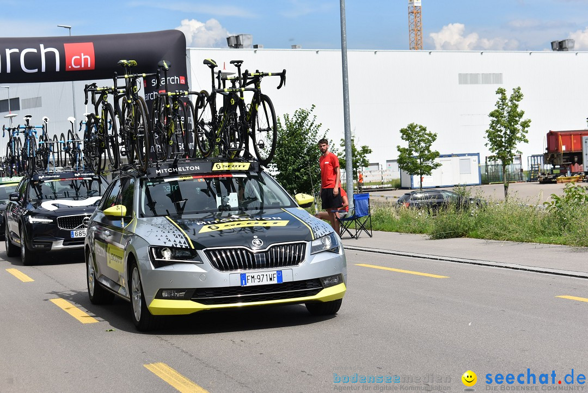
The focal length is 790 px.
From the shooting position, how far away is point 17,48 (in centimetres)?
1911

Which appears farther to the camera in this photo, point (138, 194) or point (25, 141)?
point (25, 141)

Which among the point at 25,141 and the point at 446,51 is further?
the point at 446,51

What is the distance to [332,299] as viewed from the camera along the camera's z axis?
7758 mm

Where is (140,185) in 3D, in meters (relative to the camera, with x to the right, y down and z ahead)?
(-1.71, -0.12, 8.84)

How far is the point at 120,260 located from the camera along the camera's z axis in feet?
27.4

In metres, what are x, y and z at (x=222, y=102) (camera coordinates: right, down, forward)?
(-1.09, -1.45, 12.21)

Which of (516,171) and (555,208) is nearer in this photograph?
(555,208)

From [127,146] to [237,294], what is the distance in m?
5.76

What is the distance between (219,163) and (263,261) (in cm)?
203

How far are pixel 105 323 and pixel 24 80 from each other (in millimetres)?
12882

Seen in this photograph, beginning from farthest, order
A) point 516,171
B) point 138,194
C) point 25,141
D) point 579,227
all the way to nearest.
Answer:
point 516,171 → point 25,141 → point 579,227 → point 138,194

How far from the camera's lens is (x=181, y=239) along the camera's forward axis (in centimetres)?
746

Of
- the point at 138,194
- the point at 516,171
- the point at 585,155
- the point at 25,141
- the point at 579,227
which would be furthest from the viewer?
the point at 516,171

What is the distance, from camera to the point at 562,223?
617 inches

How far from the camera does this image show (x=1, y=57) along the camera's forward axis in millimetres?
19031

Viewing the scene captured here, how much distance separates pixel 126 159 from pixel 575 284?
7514 millimetres

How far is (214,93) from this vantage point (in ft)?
41.3

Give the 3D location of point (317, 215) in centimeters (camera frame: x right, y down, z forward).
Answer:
(54, 43, 1836)

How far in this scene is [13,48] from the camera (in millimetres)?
19109

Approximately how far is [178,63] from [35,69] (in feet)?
11.4

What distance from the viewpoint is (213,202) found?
8.62 metres

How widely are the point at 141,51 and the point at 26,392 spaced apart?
582 inches
